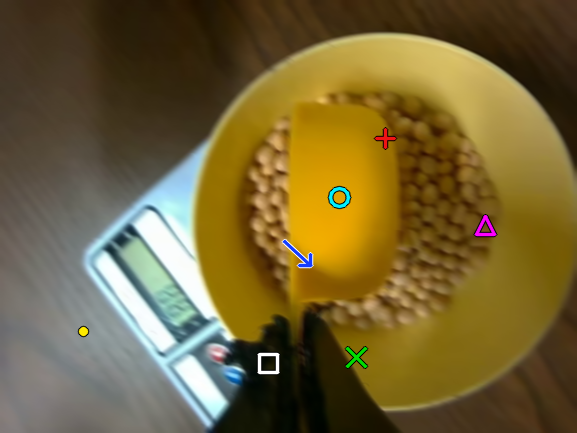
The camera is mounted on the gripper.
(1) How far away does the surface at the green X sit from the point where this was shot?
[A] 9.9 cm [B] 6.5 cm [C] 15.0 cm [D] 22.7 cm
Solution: C
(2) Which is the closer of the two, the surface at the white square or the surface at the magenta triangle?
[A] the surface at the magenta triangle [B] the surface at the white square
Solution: B
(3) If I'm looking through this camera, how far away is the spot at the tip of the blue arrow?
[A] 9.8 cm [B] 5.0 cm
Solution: A
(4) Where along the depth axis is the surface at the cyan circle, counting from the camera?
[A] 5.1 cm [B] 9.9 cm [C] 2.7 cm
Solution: B
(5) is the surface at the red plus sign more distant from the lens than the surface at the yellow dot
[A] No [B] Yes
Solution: A
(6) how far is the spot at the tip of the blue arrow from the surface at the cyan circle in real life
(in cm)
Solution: 1.8 cm
